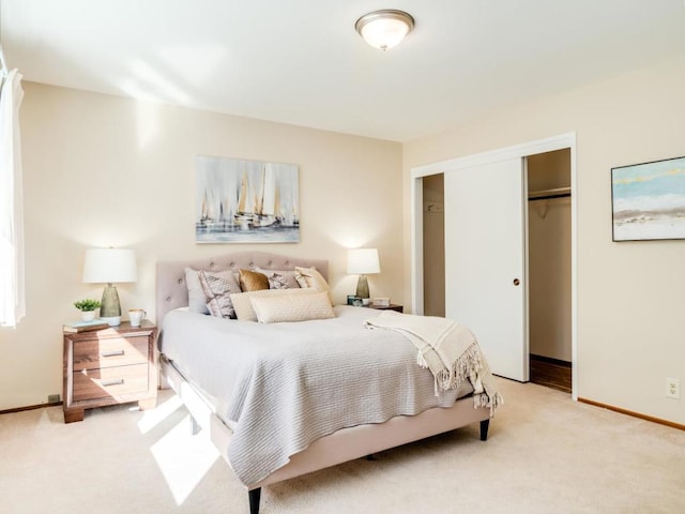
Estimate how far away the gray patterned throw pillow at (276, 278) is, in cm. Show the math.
Endpoints: (254, 269), (295, 272)
Real size ≈ 34.0 cm
Apparent size = √((295 − 254)² + (272 − 269)²) = 41 px
Focal length ≈ 470 px
Distance from the camera = focal length × real size ÷ apparent size = 470 × 34.0 ÷ 41 = 389.8 cm
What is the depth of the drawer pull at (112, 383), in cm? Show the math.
Endpoints: (100, 384), (124, 381)
Real size ≈ 16.6 cm
Apparent size = √((124 − 100)² + (384 − 381)²) = 24 px
Distance from the camera = focal length × real size ÷ apparent size = 470 × 16.6 ÷ 24 = 325.1 cm
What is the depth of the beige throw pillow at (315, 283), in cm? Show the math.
Endpoints: (295, 267), (330, 297)
Real size ≈ 39.8 cm
Apparent size = √((330 − 295)² + (297 − 267)²) = 46 px
Distance from the camera = focal length × real size ÷ apparent size = 470 × 39.8 ÷ 46 = 406.7 cm
